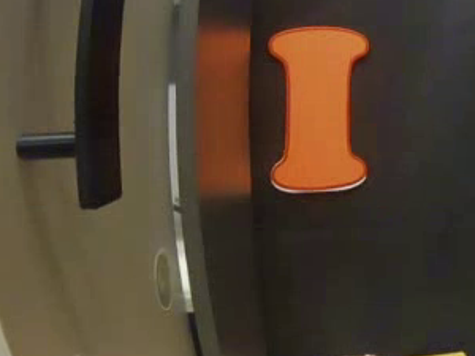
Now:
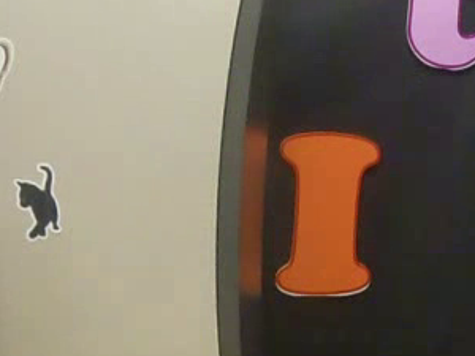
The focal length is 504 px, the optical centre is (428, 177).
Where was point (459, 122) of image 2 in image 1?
[448, 14]
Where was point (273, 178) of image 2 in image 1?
[258, 74]
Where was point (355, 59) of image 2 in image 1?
out of view
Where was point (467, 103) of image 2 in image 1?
out of view
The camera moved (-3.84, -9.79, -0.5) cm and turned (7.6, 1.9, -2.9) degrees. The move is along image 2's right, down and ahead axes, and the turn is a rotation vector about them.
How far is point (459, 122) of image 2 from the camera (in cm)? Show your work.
Match in image 1: (448, 14)
Lens distortion: too large to triangulate
Estimated depth ≈ 91.6 cm
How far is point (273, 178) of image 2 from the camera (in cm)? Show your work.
Match in image 1: (258, 74)
Lens distortion: too large to triangulate
Estimated depth ≈ 79.1 cm
